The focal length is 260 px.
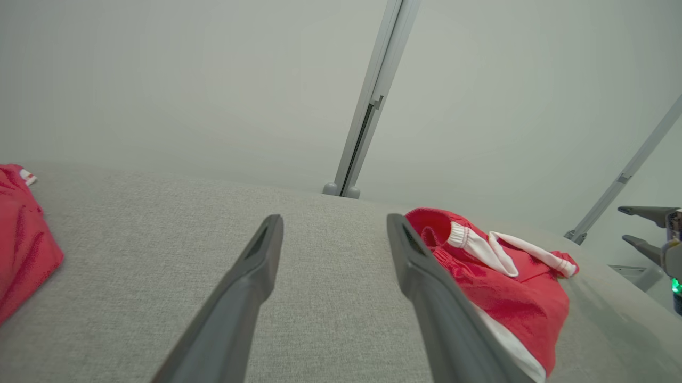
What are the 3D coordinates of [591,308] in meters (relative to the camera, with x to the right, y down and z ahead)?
(0.327, 0.136, 0.328)

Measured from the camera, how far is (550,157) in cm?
81.9

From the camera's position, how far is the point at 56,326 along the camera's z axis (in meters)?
0.15

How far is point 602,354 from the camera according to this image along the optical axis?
0.856 feet

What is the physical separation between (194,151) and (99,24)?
0.29 metres

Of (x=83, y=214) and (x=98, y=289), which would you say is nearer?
(x=98, y=289)

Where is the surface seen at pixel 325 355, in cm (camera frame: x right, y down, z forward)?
(-1.2, 10.8, 18.6)

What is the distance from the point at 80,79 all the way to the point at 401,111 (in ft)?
2.35

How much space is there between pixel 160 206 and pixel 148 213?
0.02m

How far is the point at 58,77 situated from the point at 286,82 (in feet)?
1.53

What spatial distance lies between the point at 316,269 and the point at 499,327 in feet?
0.55

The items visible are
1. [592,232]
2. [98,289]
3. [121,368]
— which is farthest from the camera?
[592,232]

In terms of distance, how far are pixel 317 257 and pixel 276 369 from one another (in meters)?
0.12

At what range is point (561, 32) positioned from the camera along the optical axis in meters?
0.62

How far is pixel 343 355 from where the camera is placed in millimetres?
190

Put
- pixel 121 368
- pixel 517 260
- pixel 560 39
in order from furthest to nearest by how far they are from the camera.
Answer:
1. pixel 560 39
2. pixel 517 260
3. pixel 121 368

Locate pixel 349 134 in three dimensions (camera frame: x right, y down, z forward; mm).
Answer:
(20, -183, 687)

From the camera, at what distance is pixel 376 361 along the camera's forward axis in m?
0.19

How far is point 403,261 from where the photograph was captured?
0.08 metres

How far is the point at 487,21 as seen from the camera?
587 mm

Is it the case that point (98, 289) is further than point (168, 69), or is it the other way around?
point (168, 69)

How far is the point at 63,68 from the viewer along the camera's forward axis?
1.625 feet
